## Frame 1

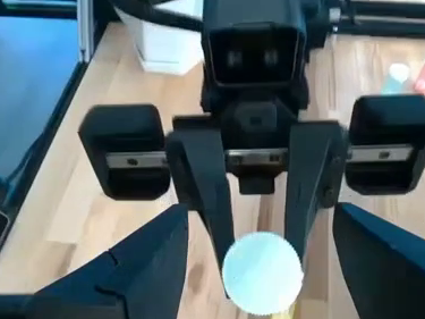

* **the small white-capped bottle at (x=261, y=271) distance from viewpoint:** 4.6 inches.
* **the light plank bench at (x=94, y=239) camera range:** 18.5 inches.
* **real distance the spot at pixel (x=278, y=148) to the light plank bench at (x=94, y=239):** 13.9 inches.
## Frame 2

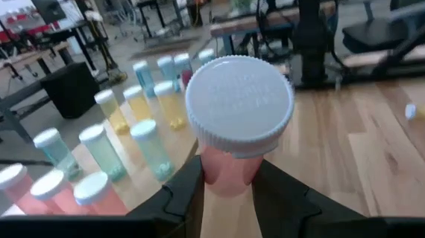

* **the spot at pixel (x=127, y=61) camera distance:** 179.2 inches.
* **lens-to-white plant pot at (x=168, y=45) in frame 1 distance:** 22.0 inches.
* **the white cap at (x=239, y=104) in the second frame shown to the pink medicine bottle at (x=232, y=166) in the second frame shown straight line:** 1.1 inches.
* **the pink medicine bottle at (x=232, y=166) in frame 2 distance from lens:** 3.0 inches.
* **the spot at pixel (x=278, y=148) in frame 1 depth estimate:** 7.4 inches.
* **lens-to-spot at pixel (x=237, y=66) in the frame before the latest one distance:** 6.8 inches.
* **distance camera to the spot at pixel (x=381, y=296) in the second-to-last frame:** 3.1 inches.
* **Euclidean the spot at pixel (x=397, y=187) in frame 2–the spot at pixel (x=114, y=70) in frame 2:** 167.8 inches.
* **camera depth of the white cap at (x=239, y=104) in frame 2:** 2.2 inches.
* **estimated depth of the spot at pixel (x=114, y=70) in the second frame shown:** 159.0 inches.
